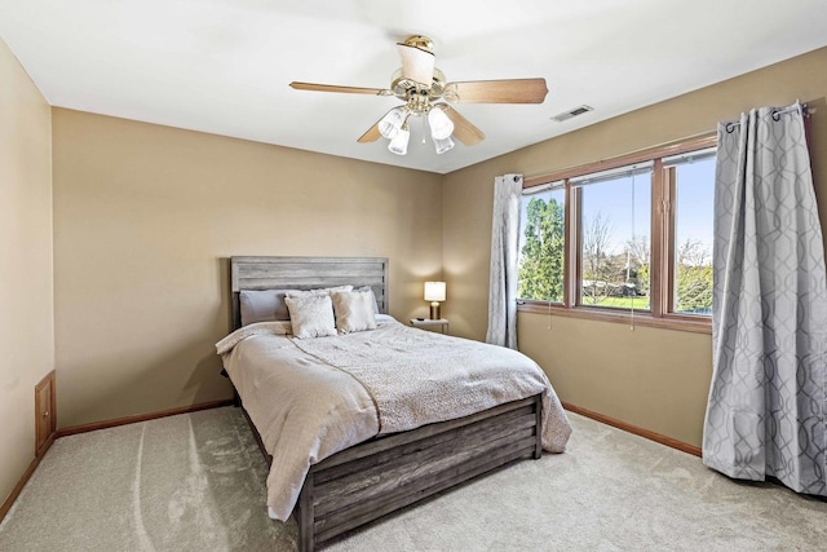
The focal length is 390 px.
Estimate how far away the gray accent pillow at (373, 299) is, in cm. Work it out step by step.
Endpoints: (354, 287), (378, 313)
Physical size ~ 39.1 cm
Size in the image = sqrt((378 - 354)**2 + (313 - 287)**2) = 35 px
Distance from the camera = focal length * physical size / size in the image = 390 * 39.1 / 35 = 435.7 cm
